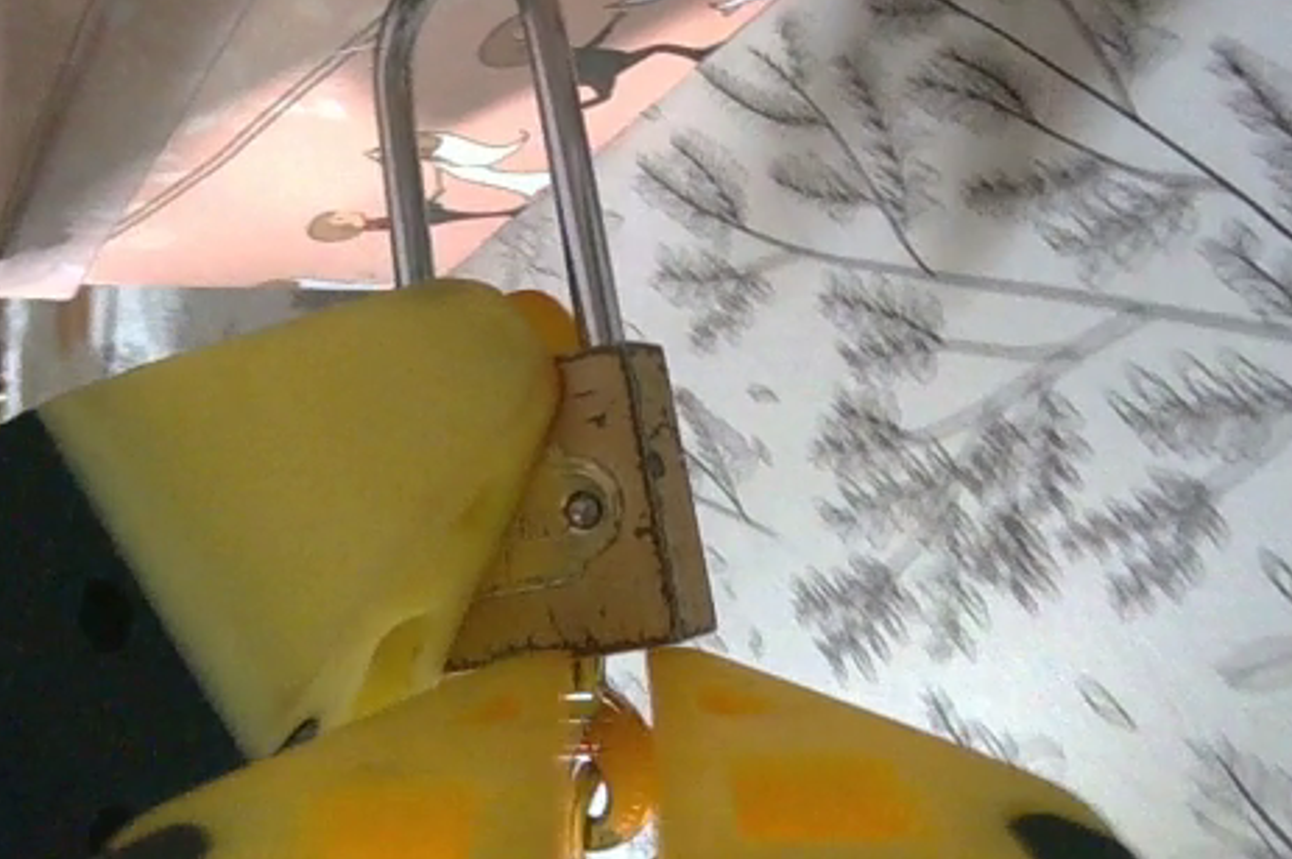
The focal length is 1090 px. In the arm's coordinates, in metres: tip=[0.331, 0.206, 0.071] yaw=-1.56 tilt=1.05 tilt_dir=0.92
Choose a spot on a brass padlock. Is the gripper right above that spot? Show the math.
Brass padlock: pixel (595, 575)
Spot straight below the gripper: (993, 625)
Gap right in the picture ≈ 0.001 m
Gap up in the picture ≈ 0.011 m
Picture right, in the arm's axes = (cos(yaw), sin(yaw)) = (cos(-1.56), sin(-1.56)) = (0.011, -1.000)
Picture up, in the arm's axes = (-sin(yaw), cos(yaw)) = (1.000, 0.011)
Move = gap right × picture right + gap up × picture up = 0.001 × (0.011, -1.000) + 0.011 × (1.000, 0.011) = (0.011, -0.001) m
Target = tip + move = (0.331, 0.206) + (0.011, -0.001) = (0.342, 0.205) m
Length of the move = √(0.011² + (-0.001)²) = 0.011 m
Lined up (within 0.02 m)? 0.011 < 0.02, so yes
